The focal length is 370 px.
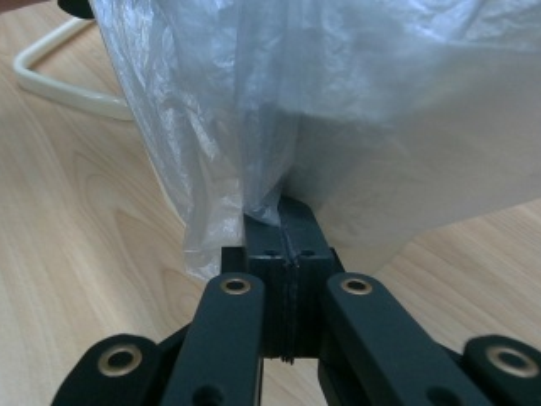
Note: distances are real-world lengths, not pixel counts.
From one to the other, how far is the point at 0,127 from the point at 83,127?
70 millimetres

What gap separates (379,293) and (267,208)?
0.141 ft

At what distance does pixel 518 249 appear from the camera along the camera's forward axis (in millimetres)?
230

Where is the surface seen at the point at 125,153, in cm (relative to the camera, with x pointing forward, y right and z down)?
(26.8, -10.9, -3.8)

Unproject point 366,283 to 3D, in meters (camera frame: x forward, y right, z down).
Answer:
(0.074, 0.018, 0.016)

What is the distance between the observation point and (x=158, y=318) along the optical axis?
0.635ft

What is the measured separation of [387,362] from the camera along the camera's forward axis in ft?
0.172

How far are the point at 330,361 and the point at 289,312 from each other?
0.014 m

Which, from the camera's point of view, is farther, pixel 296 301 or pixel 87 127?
pixel 87 127

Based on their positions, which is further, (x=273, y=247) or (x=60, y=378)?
(x=60, y=378)

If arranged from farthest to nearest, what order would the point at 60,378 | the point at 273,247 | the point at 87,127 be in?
the point at 87,127 > the point at 60,378 > the point at 273,247

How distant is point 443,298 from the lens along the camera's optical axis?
208mm

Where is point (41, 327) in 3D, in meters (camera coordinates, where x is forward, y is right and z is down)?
(0.188, -0.124, 0.067)

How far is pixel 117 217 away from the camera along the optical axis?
0.763ft

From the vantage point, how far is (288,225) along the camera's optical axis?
95 millimetres

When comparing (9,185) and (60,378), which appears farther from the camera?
(9,185)

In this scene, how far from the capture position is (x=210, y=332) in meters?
0.058

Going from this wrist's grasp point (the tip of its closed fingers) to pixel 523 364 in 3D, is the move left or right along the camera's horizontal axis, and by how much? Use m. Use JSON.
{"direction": "right", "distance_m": 0.037}

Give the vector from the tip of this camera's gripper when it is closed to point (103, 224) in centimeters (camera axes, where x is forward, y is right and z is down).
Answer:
(11.7, -10.7, 0.7)

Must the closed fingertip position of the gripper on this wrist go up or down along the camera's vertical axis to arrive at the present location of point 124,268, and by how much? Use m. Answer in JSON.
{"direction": "down", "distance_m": 0.032}

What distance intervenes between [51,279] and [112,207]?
5.8cm

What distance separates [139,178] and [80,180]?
43 millimetres

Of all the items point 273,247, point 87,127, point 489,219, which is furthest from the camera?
point 87,127

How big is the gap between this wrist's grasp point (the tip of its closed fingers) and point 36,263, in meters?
0.174

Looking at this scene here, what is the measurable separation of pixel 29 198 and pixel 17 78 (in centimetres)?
14.3

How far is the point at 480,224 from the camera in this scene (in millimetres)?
240

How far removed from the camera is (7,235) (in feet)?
0.726
